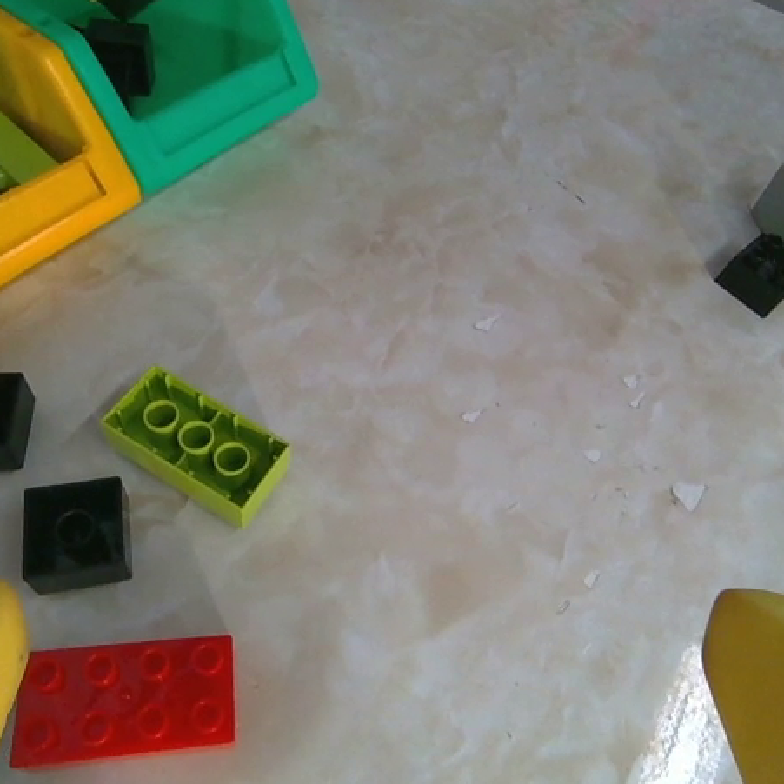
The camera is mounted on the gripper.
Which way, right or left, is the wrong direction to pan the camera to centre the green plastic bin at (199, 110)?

Right.

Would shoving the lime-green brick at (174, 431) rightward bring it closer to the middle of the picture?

Yes.

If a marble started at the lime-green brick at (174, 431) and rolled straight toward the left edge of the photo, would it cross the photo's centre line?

No.

